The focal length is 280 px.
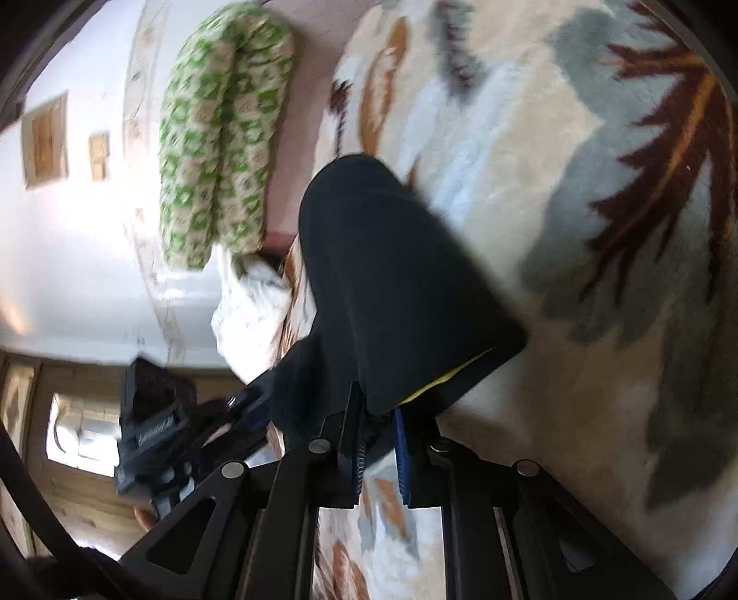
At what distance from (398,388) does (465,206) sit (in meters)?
0.078

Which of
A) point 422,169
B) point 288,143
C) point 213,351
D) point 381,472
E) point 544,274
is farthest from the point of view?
point 213,351

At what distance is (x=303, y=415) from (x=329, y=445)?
0.103 metres

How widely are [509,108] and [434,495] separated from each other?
13.3 cm

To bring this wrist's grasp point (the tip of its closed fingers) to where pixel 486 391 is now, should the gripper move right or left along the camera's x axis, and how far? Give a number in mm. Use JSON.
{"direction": "right", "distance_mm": 38}

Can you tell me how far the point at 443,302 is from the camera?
0.304ft

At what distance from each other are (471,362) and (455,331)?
0.043 ft

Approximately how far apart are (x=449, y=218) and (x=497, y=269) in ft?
0.129

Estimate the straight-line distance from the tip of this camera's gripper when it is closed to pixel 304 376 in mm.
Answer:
68

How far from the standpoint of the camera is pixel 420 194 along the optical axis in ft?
0.463

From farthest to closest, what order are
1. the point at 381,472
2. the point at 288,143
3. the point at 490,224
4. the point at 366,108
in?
the point at 288,143
the point at 366,108
the point at 381,472
the point at 490,224

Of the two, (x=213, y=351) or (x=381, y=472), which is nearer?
(x=381, y=472)

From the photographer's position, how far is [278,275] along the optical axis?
0.587m

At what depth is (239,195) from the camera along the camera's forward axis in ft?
1.383

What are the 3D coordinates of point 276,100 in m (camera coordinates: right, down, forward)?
(-0.155, -0.333, 0.324)

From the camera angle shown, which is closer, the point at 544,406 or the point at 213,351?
the point at 544,406

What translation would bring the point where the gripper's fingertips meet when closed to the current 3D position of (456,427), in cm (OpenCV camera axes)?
(3.2, 0.9, -2.2)

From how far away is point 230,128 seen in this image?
0.330m

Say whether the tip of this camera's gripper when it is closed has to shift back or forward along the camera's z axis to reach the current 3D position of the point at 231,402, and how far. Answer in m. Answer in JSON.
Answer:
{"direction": "forward", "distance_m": 0.030}

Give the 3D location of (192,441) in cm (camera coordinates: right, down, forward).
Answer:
(-12.0, 8.1, 14.3)

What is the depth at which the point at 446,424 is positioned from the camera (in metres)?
0.113

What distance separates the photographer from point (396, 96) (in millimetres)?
167

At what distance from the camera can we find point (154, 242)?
2.460ft

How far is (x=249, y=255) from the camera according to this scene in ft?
1.984

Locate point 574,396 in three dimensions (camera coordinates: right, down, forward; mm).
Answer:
(54, 22, 62)

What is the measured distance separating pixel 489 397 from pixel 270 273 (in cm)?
57.7

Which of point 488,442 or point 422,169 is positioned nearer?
point 488,442
